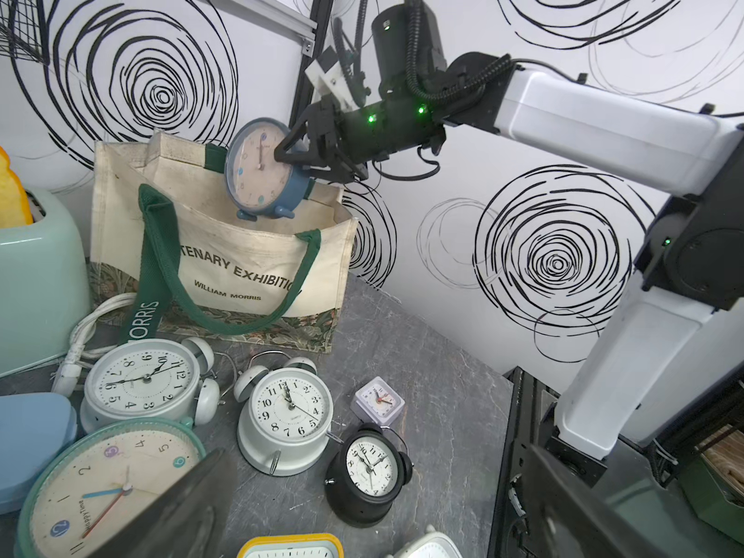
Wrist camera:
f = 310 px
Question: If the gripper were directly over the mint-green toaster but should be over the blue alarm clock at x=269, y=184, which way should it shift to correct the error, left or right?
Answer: Right

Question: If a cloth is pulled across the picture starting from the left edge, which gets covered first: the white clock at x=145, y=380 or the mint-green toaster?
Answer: The mint-green toaster

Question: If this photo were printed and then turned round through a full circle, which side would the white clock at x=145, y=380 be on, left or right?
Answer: Left

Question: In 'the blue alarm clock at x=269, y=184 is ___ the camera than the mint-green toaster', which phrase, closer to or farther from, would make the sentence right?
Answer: Farther from

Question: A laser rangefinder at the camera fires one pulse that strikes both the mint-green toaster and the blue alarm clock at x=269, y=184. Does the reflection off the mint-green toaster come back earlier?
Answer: Yes

